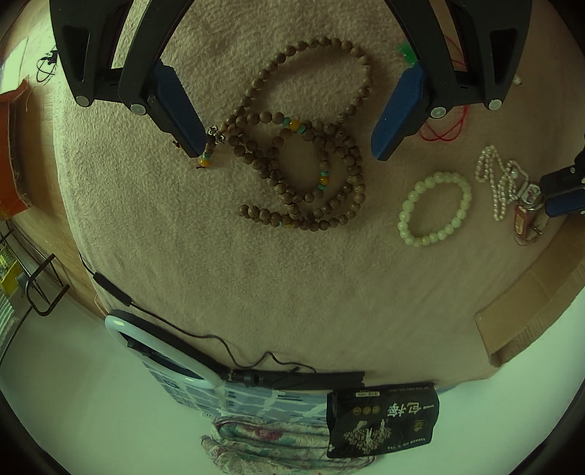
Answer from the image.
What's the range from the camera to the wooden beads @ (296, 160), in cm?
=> 13.1 centimetres
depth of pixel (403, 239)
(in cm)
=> 15.2 centimetres
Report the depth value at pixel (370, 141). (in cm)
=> 12.0 centimetres
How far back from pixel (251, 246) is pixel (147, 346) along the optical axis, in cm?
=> 16.2 centimetres
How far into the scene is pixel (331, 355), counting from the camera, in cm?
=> 25.2 centimetres
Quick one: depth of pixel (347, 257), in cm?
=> 16.5 centimetres
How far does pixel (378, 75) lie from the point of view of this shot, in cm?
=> 10.0 centimetres
